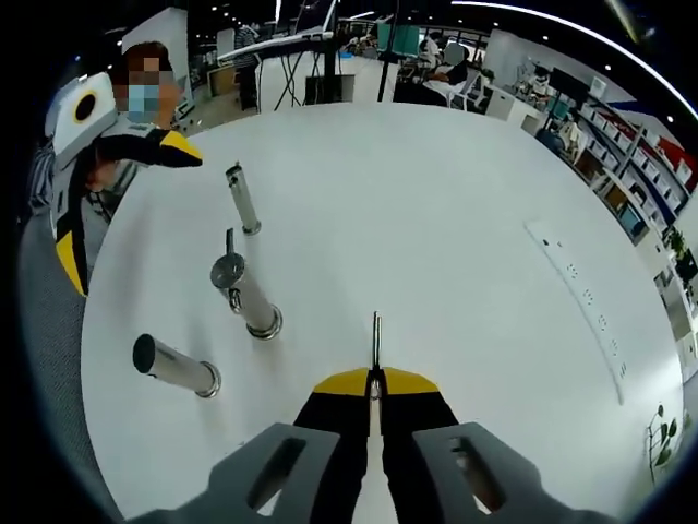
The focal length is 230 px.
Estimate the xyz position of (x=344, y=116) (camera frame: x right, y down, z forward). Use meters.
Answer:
(-0.036, -0.284, 0.369)

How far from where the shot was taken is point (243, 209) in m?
0.164

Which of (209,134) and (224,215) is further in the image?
(209,134)

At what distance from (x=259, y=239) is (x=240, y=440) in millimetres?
158

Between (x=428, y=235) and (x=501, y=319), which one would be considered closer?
(x=501, y=319)

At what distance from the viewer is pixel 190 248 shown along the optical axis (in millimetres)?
172

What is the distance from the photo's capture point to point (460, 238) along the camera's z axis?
0.208 m

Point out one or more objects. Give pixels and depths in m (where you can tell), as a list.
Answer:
- held cotter pin (375, 338)
- white worktop (470, 217): 0.229 m

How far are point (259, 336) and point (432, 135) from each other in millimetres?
404

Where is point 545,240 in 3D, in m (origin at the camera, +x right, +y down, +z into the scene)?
(0.236, -0.034, 0.229)

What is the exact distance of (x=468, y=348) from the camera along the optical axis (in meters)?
0.147

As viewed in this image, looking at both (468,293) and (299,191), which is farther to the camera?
(299,191)

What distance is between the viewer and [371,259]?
184mm

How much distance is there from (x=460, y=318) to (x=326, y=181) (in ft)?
0.623

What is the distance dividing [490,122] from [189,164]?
29.35 inches

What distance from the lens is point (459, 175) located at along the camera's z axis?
28.1cm

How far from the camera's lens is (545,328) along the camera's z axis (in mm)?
159

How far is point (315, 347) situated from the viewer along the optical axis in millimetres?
140
